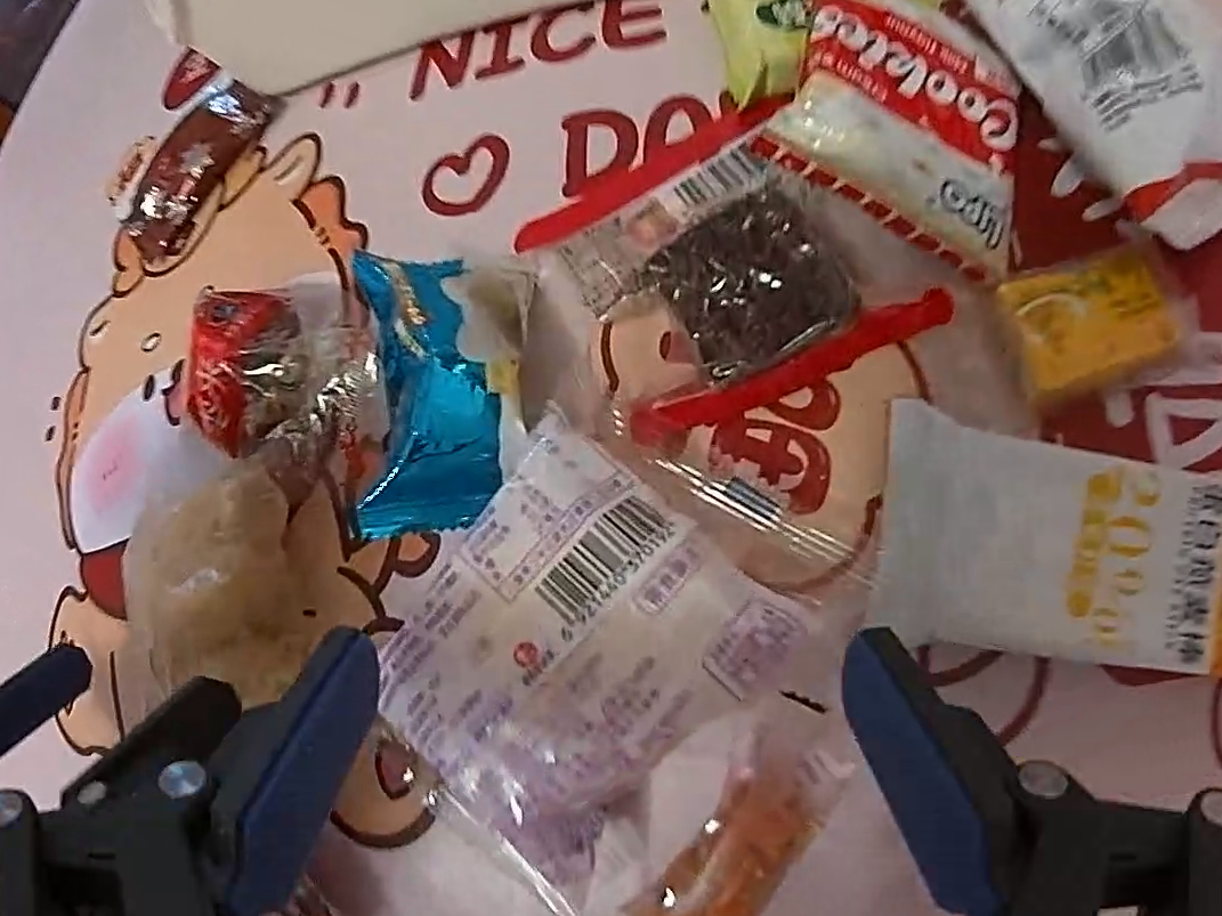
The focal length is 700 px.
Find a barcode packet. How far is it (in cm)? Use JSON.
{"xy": [584, 626], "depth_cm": 12.2}
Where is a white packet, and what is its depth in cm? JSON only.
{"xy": [1142, 80], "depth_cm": 10.5}
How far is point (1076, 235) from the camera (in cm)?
14.5
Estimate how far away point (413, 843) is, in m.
0.16
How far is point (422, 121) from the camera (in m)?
0.21
